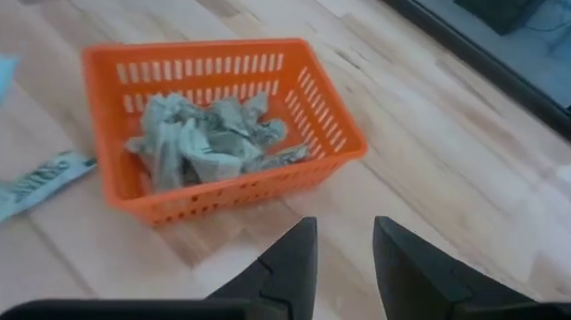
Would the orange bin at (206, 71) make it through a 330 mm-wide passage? yes
